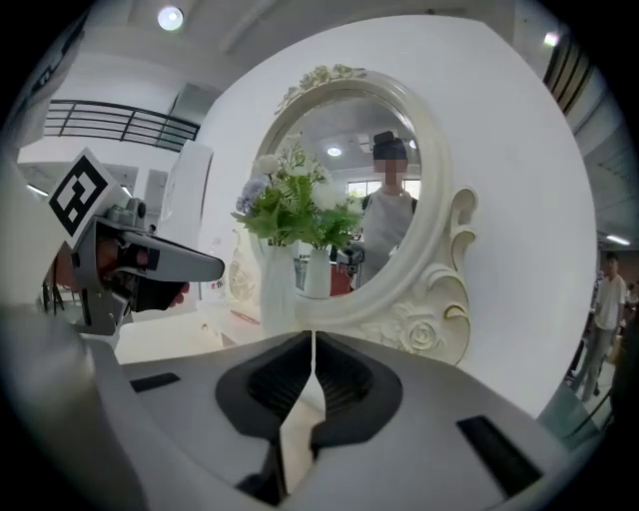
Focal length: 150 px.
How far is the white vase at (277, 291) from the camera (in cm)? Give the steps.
Actual size ≈ 6.4 cm
Opposite edges: (261, 291), (295, 291)
Size in pixels = 295 - 261 = 34 px
Distance from the camera = focal length * actual size / size in pixels = 150 * 6.4 / 34 = 28.2 cm
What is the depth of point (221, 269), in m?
0.15
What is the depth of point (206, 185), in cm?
103.0
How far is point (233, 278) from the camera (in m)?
0.47
